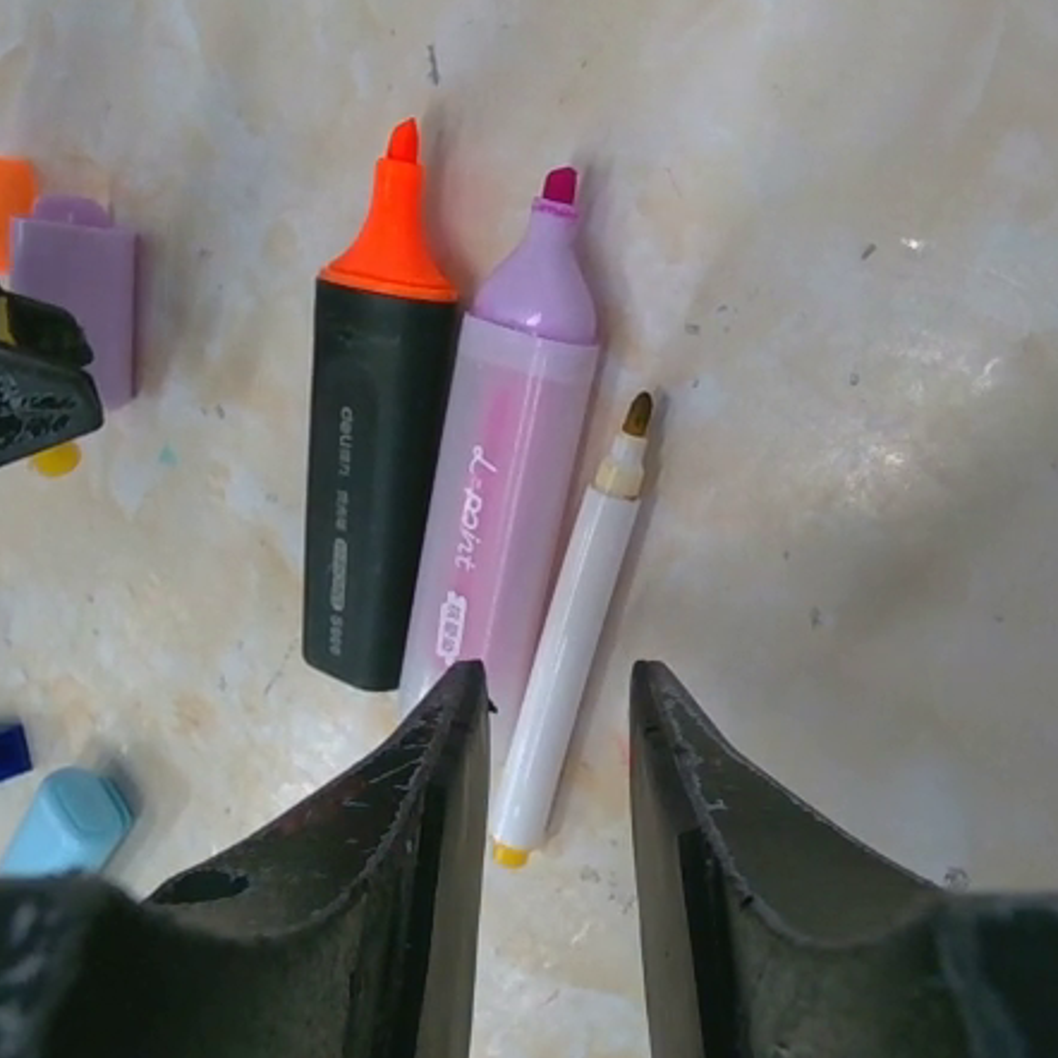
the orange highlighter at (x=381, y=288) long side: 4 inches
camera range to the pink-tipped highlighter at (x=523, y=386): 6 inches
